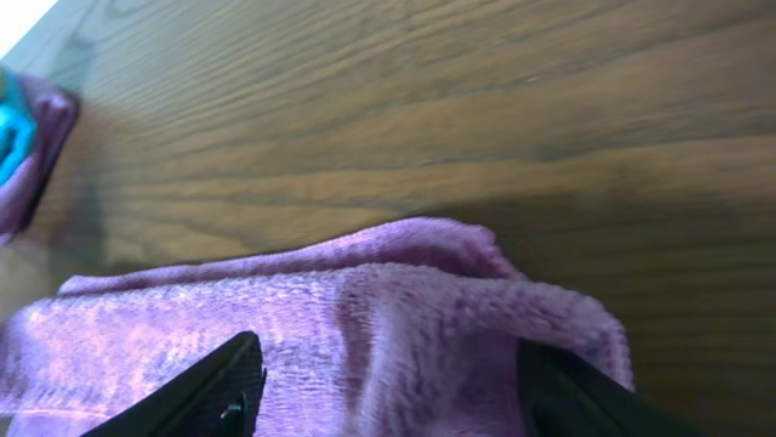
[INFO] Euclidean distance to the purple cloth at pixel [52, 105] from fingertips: 40.1 cm
